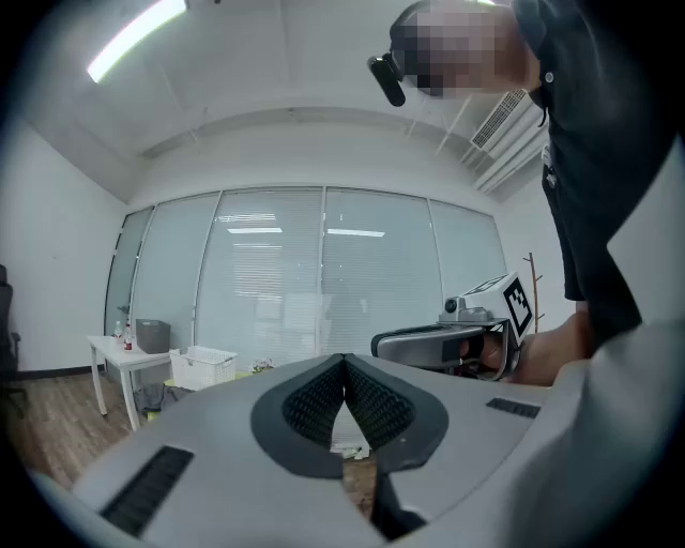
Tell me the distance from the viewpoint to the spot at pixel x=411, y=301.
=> 48.9 in.
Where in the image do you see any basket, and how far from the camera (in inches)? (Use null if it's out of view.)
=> x=201, y=367, 23.2 in
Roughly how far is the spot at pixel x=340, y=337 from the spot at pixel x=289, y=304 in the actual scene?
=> 18.0 in.
